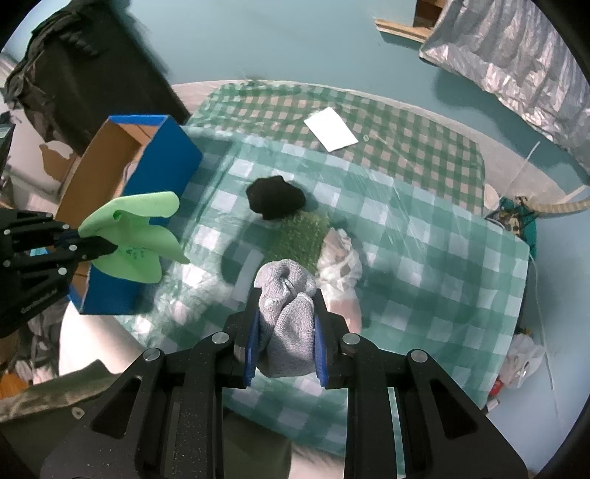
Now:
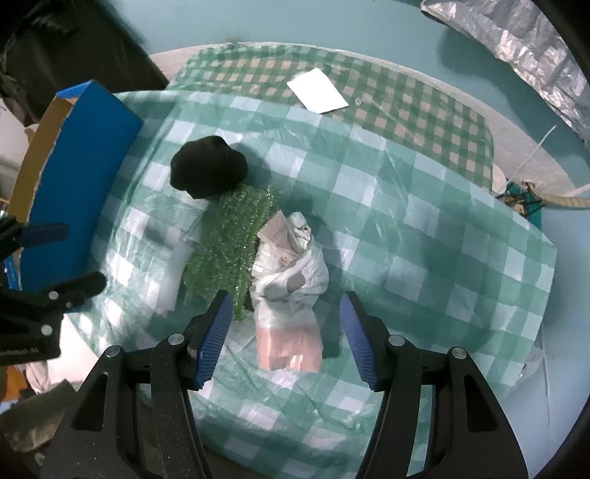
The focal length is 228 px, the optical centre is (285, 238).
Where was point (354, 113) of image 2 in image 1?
[363, 148]
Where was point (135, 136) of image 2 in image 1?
[197, 167]
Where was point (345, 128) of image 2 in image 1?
[365, 171]
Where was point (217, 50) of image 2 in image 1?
[238, 86]
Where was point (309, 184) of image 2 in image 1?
[344, 211]
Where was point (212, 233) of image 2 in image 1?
[281, 244]
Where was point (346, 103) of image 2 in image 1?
[356, 140]
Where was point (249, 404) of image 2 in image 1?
[304, 373]
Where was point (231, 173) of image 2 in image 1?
[295, 203]
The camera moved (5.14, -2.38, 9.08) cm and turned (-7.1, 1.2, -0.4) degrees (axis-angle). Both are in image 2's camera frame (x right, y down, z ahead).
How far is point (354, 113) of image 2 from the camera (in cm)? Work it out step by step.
Same point in image 1: (363, 148)
Lens distortion: too large to triangulate
Depth by eye ≈ 54.7 cm
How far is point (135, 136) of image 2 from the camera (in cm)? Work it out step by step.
Same point in image 1: (197, 167)
Lens distortion: too large to triangulate
Depth by eye ≈ 24.3 cm
